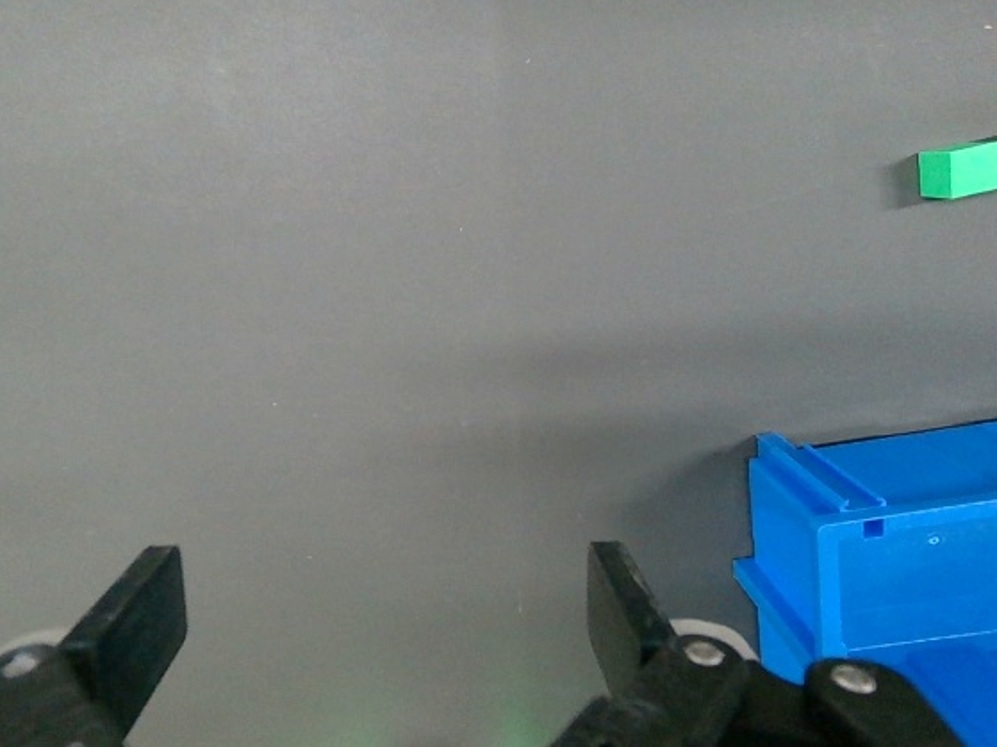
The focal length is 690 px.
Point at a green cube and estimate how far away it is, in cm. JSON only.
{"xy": [958, 170], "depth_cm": 50.4}
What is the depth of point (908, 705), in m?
0.09
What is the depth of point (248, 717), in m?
0.65
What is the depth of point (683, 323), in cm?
56.1
